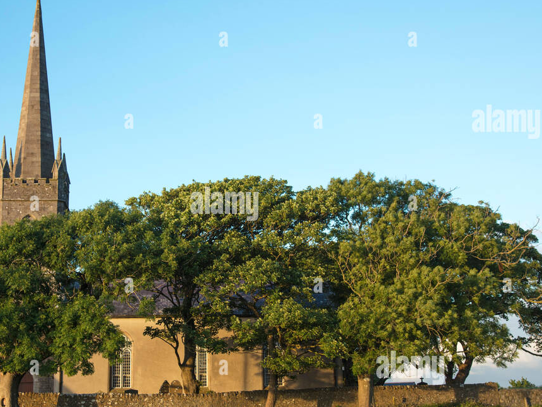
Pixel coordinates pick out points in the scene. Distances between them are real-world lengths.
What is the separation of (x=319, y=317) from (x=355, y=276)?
3.31 m

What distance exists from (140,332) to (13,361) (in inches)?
532

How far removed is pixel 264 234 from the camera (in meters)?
33.3

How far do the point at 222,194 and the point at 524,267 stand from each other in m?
18.7

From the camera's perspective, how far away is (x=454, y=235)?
3548 cm

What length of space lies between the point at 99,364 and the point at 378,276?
19.8 meters

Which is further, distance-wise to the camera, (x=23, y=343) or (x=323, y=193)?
(x=323, y=193)

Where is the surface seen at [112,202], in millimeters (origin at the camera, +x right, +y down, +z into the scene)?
(-8229, -35, 32267)

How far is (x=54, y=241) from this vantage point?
1189 inches

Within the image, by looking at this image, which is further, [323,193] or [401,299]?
[323,193]

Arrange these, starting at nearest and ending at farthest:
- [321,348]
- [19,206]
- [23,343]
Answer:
1. [23,343]
2. [321,348]
3. [19,206]

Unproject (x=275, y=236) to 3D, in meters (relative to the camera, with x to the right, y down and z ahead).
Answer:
(0.20, 1.75, 32.90)

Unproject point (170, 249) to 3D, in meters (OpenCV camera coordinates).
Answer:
(-4.93, 2.26, 30.58)

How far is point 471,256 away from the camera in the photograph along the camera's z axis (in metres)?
37.3

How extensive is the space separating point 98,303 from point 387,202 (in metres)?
19.3

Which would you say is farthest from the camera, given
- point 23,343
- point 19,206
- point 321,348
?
point 19,206

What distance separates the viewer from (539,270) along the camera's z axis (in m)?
41.2

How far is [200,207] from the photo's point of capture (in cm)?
3452

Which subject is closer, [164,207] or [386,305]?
[386,305]

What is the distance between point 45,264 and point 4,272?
241cm

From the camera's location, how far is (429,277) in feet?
99.5

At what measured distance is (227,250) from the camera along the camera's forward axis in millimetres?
32685

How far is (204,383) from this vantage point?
41.6 m
